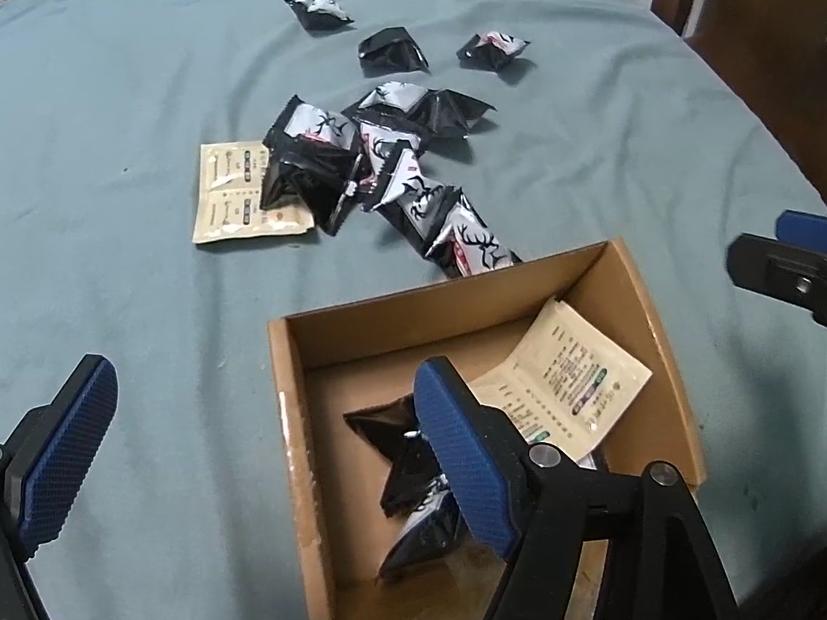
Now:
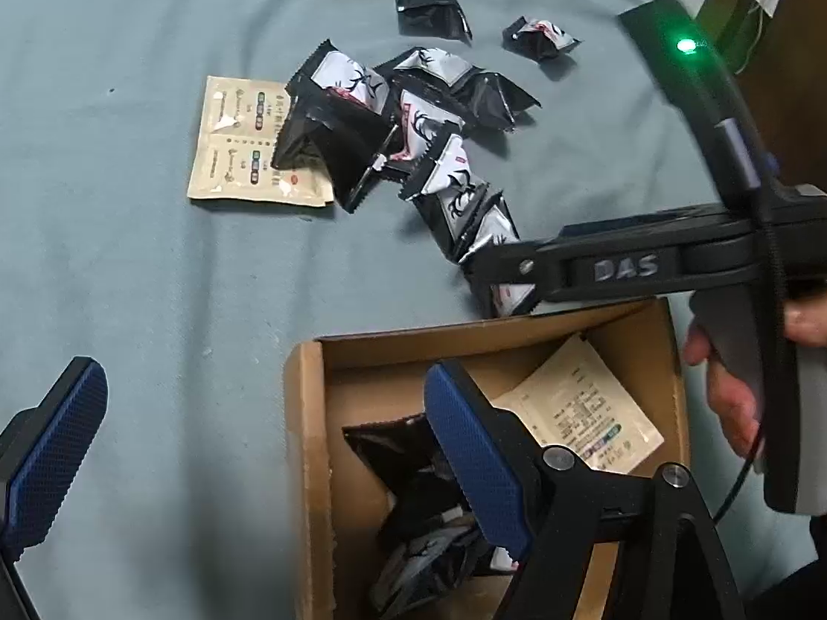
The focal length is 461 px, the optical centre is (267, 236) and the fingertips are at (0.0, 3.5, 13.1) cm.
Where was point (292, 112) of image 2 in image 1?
[270, 160]
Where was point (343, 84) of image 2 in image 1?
[311, 130]
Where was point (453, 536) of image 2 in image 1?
[444, 488]
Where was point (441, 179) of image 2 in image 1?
[397, 188]
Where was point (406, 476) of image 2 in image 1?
[398, 440]
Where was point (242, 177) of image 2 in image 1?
[236, 221]
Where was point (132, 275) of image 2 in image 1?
[156, 311]
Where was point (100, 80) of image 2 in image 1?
[115, 158]
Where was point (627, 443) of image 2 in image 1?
[617, 385]
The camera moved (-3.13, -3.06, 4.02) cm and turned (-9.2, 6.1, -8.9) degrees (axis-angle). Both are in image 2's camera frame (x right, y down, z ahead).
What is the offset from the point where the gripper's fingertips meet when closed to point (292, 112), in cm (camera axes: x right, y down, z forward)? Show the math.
Same point in image 1: (270, 160)
Lens distortion: small
Without the rotation = (270, 160) rotated by (9.2, -6.1, 8.9) degrees = (238, 79)
Parallax in x = 238 - 292 = -54 px
Pixels from centre = 238 - 267 = -29 px
Depth = (focal length * move right - pixels from centre * move ahead) / parallax = (461 * (-3.13) - (-29) * 4.02) / (-54) = (-1442.93 - (-116.58)) / (-54) = -1326.35 / (-54) = 24.6 cm
Right of the camera ~ 1.4 cm
Down from the camera ~ -6.9 cm
From the fingertips = (right, down, depth) - fingertips = (1.4, -6.9, 24.6) - (0.0, 3.5, 13.1) = (1.4, -10.4, 11.5) cm
If I closed now, would that point be between the fingertips? no
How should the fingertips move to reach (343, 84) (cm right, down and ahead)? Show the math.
Same point in image 1: (311, 130)
Lens distortion: small
Without the rotation = (311, 130) rotated by (9.2, -6.1, 8.9) degrees = (285, 54)
Parallax in x = 285 - 343 = -58 px
Pixels from centre = 285 - 267 = 18 px
Depth = (focal length * move right - pixels from centre * move ahead) / parallax = (461 * (-3.13) - 18 * 4.02) / (-58) = (-1442.93 - 72.36) / (-58) = -1515.29 / (-58) = 26.1 cm
Right of the camera ~ 4.5 cm
Down from the camera ~ -9.0 cm
From the fingertips = (right, down, depth) - fingertips = (4.5, -9.0, 26.1) - (0.0, 3.5, 13.1) = (4.5, -12.5, 13.0) cm
If I closed now, would that point be between the fingertips? no
